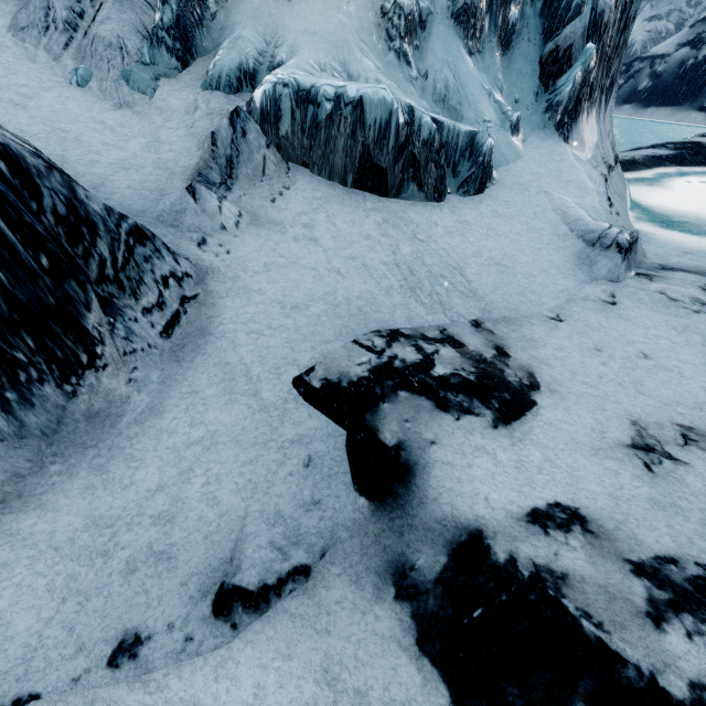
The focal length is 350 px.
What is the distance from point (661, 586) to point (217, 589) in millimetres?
3117

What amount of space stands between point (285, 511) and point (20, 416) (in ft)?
7.86

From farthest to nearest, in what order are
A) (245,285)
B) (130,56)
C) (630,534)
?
(130,56) → (245,285) → (630,534)

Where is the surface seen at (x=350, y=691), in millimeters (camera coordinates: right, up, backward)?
(-18, -2183, -2279)

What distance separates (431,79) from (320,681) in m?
9.99

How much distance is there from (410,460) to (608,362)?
323 centimetres

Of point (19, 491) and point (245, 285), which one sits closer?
point (19, 491)

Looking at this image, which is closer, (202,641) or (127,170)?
(202,641)

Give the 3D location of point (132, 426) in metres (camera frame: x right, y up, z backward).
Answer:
(-2.06, -0.69, -3.30)

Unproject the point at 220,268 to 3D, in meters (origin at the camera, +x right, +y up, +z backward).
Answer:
(-1.63, 1.03, -4.33)

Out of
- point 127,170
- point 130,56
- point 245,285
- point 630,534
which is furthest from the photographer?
point 130,56

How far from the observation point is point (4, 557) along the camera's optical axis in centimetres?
264

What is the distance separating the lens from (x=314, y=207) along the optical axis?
18.3 feet

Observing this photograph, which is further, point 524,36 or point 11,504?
point 524,36

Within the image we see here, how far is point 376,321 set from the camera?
455cm

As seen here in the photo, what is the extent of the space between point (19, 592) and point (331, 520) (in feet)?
7.50

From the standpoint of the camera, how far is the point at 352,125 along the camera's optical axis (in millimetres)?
5387

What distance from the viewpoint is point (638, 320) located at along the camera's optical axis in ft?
17.8

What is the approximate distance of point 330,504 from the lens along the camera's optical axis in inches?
121

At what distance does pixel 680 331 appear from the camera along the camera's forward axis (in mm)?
5227

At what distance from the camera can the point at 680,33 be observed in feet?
92.5

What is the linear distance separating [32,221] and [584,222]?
8505mm

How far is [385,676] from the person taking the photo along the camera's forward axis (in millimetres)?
2309
